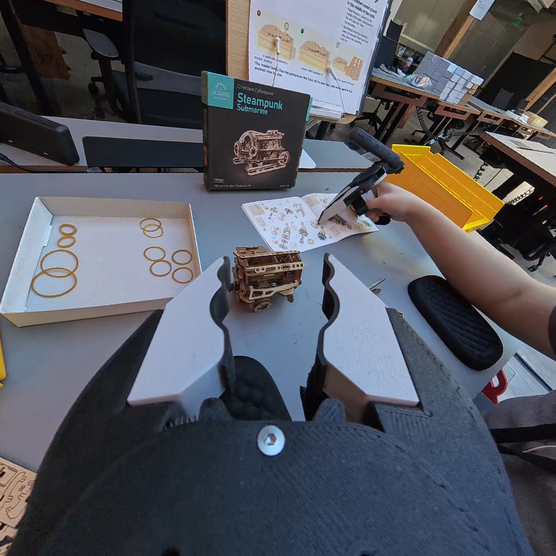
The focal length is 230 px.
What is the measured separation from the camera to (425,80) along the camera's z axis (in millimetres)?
2321

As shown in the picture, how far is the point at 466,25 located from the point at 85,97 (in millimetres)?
4879

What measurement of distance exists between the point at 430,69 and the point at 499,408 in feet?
11.906

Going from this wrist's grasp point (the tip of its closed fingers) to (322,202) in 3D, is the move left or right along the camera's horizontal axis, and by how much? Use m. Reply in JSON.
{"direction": "right", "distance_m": 0.105}

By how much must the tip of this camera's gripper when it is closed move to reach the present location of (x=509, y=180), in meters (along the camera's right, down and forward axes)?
(1.412, -0.582, 1.270)

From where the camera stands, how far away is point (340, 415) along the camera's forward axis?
0.189 ft

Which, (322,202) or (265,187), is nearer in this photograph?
(265,187)

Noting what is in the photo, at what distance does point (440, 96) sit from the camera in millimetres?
2555

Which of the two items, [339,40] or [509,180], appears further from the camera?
[509,180]

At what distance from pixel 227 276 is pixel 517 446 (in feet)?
1.200

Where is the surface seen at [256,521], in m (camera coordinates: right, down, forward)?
(-0.004, 0.042, 0.040)

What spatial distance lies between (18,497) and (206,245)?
0.308 metres

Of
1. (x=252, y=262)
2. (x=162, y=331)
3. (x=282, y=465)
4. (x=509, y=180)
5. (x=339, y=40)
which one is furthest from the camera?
(x=509, y=180)

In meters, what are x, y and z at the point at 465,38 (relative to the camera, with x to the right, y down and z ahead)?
(3.851, -4.930, 4.799)

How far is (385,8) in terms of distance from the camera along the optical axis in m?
0.463

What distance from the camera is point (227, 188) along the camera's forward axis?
460 millimetres

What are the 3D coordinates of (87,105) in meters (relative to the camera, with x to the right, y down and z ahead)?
(-1.429, -1.294, 1.750)

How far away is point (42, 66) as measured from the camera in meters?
1.760

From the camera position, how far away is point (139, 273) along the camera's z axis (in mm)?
314

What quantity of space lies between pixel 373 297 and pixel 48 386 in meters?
0.301

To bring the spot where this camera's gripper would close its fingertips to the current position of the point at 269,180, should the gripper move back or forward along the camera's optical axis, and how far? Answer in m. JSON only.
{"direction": "forward", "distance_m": 0.340}

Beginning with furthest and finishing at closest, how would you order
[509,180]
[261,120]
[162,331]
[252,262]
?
[509,180], [261,120], [252,262], [162,331]

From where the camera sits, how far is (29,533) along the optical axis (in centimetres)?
4.2

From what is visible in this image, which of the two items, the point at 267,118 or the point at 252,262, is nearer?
the point at 252,262

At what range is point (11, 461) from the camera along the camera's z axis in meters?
0.188

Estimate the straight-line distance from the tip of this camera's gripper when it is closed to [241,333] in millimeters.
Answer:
187

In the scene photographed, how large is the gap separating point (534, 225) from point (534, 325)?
1870 mm
